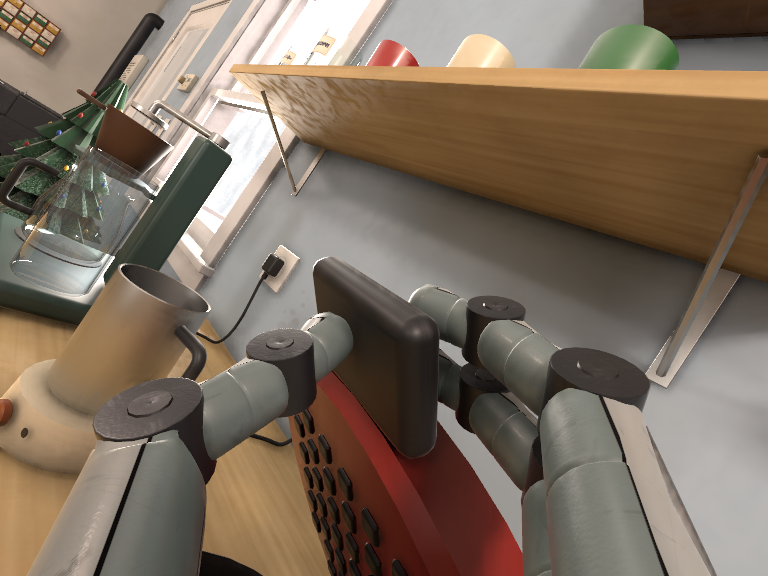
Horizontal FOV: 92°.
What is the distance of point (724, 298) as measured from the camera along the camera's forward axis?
0.35 meters

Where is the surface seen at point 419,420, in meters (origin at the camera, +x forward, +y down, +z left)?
(0.107, 0.038, -0.010)

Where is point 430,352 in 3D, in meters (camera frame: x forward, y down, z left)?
(0.099, 0.017, -0.012)

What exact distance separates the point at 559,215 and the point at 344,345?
429 millimetres

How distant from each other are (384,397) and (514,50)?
71.9 centimetres

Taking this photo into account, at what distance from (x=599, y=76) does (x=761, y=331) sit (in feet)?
0.89

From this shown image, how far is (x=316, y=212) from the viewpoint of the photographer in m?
0.78

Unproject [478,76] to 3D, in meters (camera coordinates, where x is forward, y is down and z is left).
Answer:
(0.335, -0.191, -0.086)

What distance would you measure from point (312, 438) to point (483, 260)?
0.38 meters

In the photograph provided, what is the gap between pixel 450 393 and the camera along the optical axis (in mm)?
114

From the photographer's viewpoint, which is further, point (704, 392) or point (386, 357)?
point (704, 392)

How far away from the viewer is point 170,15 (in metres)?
2.88

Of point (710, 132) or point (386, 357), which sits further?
point (710, 132)

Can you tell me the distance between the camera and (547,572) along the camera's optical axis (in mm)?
62

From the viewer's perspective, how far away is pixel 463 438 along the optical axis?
1.438 ft

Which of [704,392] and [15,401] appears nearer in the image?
[15,401]

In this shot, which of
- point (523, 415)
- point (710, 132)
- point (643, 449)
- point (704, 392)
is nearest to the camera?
point (643, 449)

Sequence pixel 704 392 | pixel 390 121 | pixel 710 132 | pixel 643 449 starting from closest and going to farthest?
pixel 643 449, pixel 710 132, pixel 704 392, pixel 390 121

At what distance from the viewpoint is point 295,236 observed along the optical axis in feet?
2.60

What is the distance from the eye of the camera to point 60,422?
12.09 inches

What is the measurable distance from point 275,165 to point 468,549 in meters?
0.95

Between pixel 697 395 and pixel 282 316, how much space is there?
0.61m

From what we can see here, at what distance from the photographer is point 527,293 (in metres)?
0.46
